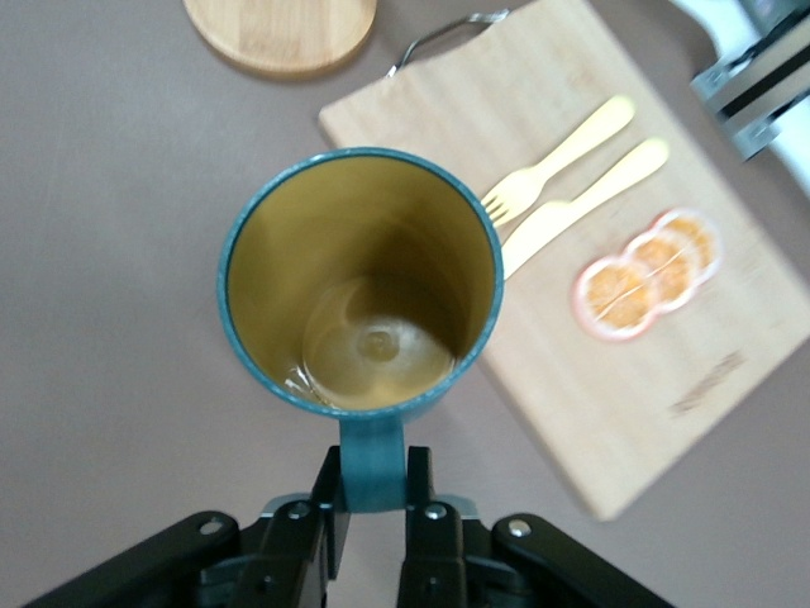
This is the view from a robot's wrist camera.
the cup @ column 361, row 279 aperture needed	63mm
the cutting board @ column 614, row 411 distance from viewpoint	321mm
true distance the cup @ column 361, row 279 to the cutting board @ column 614, row 411	219mm
